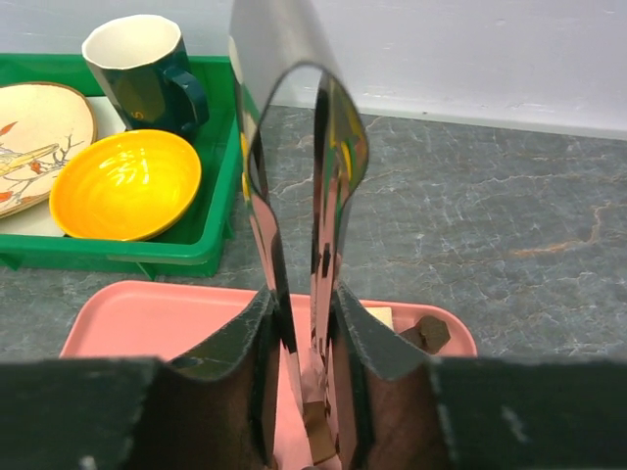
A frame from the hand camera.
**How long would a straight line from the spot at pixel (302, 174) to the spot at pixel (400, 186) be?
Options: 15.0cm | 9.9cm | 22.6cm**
9.9cm

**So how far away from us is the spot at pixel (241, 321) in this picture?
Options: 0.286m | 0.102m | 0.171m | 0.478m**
0.102m

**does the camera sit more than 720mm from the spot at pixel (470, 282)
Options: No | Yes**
No

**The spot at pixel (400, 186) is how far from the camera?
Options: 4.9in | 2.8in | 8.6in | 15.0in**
15.0in

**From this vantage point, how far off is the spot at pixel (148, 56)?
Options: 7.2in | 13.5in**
13.5in

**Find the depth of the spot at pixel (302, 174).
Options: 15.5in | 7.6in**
15.5in

